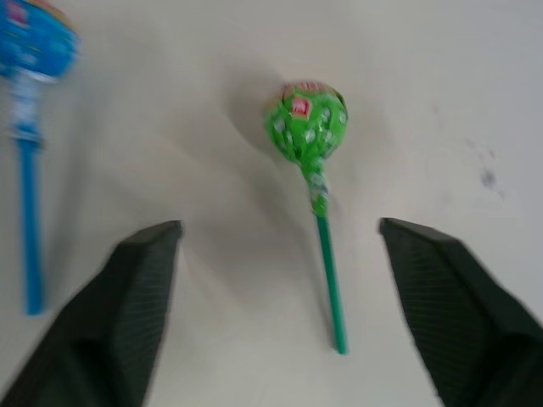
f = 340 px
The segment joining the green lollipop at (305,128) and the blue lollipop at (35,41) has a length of 8.4 centimetres.
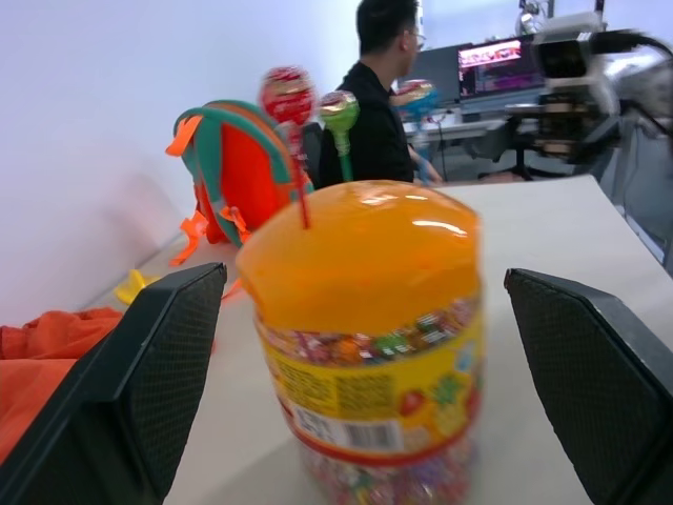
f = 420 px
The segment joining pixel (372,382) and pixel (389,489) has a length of 8.6 centimetres.
